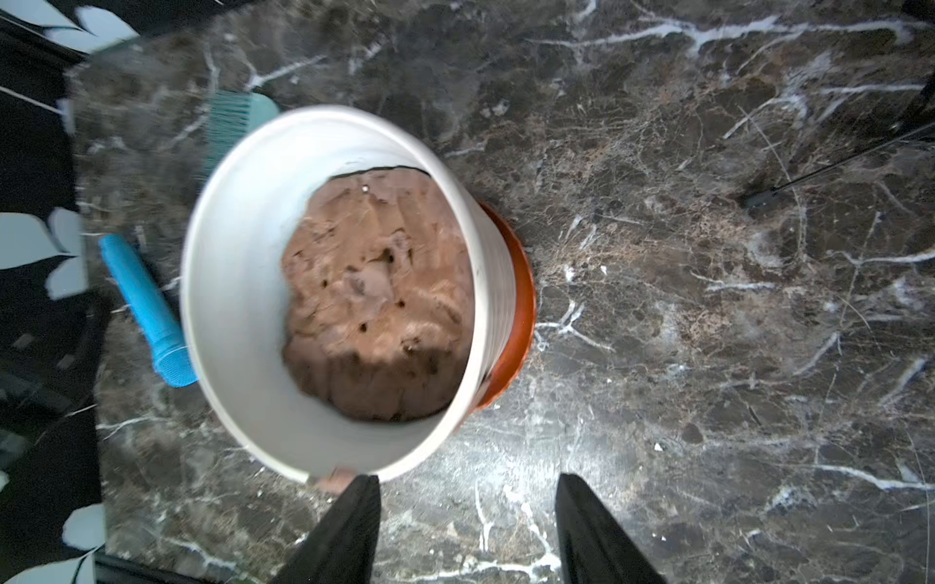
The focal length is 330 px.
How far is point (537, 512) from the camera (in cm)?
32.9
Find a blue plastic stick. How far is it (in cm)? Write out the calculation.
Position in the image: (157, 321)
Endpoints: (114, 235), (184, 386)
Apparent size = sqrt((184 - 114)**2 + (386 - 235)**2) = 166 px
True size ~ 23.1 cm
Distance from the camera = focal length * true size / apparent size = 330 * 23.1 / 166 = 45.9 cm
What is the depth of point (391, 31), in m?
0.350
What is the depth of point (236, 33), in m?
0.407
